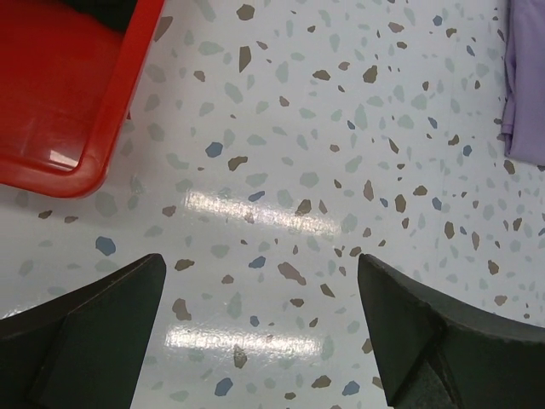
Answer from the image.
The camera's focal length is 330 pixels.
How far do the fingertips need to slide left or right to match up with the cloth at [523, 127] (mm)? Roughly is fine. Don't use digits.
right: three hundred three millimetres
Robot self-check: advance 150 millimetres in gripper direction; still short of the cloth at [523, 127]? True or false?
true
